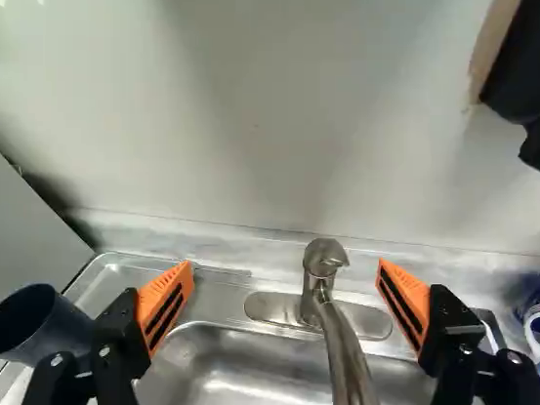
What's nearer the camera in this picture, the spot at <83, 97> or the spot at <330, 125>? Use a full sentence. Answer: Of the spot at <330, 125> and the spot at <83, 97>, the one nearer the lens is the spot at <330, 125>.
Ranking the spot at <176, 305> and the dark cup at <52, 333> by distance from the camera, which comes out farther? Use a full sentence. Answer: Out of the spot at <176, 305> and the dark cup at <52, 333>, the one further from the camera is the dark cup at <52, 333>.
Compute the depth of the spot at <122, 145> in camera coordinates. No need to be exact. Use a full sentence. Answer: Along the camera's viewing axis, the spot at <122, 145> is 39 cm out.
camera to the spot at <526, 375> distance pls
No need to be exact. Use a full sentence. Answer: The spot at <526, 375> appears at a camera distance of 8 cm.
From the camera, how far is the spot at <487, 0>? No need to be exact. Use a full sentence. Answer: The camera is separated from the spot at <487, 0> by 19 cm.
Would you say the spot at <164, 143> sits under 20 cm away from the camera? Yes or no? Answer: No.
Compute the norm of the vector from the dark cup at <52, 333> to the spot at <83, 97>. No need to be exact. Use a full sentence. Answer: distance from the dark cup at <52, 333> to the spot at <83, 97> is roughly 31 cm
